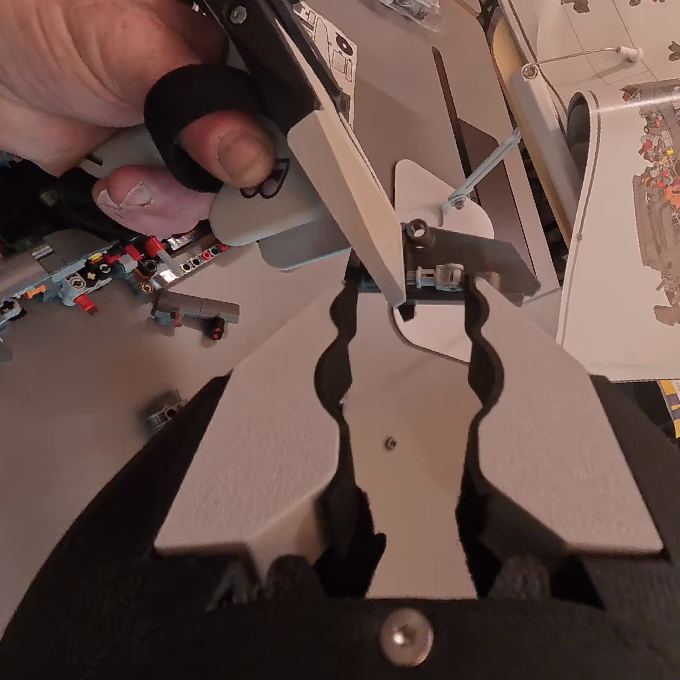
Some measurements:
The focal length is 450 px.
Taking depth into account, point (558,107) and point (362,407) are 0.29 m apart.
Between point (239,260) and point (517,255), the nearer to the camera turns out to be point (517,255).
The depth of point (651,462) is 0.07 m.
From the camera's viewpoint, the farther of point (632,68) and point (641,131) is point (632,68).
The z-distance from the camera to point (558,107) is 0.33 m.
